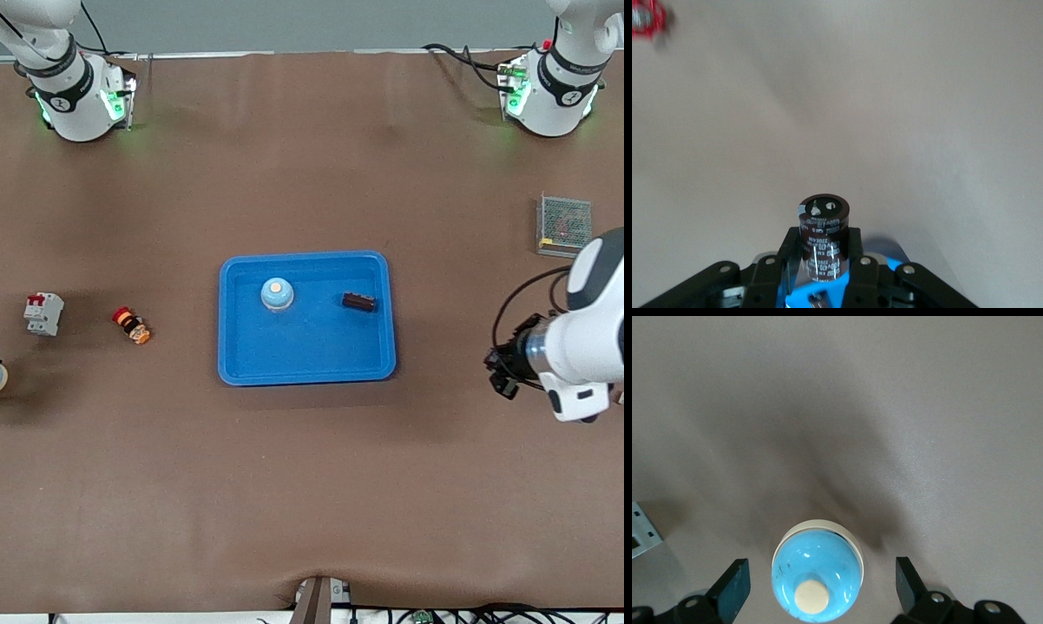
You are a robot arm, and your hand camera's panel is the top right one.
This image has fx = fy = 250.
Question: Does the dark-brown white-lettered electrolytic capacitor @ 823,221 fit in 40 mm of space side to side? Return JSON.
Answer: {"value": true}

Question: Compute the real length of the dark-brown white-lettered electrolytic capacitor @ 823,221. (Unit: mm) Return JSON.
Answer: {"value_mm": 51}

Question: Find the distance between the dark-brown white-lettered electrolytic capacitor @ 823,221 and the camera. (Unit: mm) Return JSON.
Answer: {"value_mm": 132}

